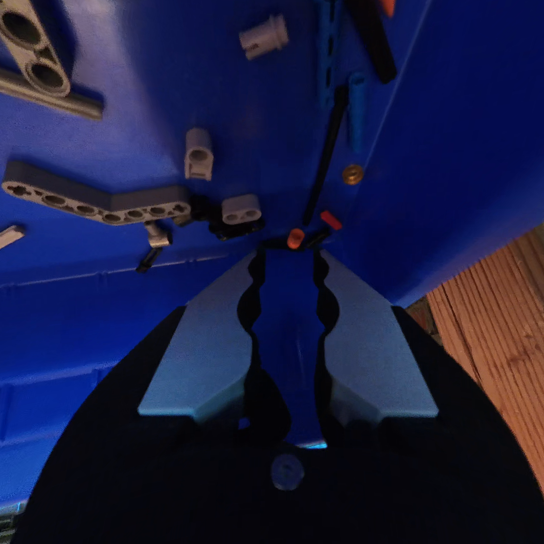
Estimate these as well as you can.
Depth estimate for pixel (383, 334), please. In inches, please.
3.2
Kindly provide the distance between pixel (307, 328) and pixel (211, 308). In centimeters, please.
6.5
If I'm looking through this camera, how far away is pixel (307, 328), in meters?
0.143
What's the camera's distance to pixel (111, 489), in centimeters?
4.8
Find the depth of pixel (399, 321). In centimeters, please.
8.5
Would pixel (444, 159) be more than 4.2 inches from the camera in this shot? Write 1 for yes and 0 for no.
0
